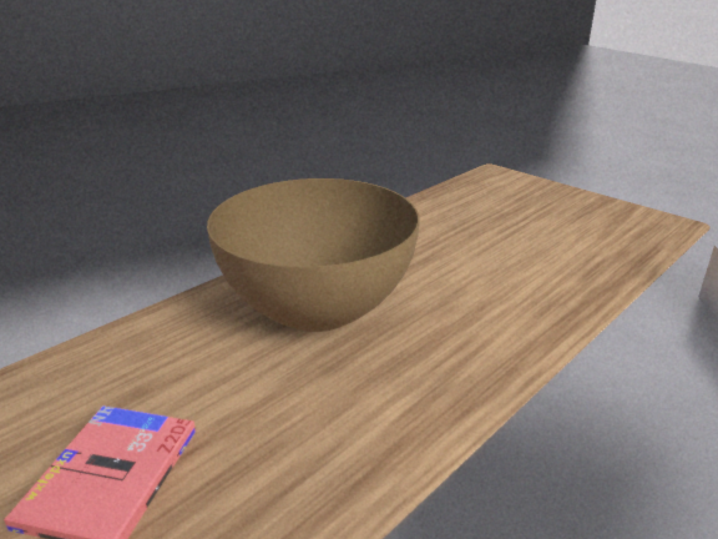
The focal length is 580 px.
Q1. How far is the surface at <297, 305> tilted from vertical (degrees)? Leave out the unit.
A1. 21

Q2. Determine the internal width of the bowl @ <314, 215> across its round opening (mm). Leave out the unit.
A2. 112

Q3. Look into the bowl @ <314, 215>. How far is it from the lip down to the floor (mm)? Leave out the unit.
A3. 57

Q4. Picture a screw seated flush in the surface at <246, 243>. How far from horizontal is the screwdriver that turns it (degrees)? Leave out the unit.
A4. 26

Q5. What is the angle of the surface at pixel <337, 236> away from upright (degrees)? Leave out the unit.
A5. 33

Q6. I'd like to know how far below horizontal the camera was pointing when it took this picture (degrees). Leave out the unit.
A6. 30

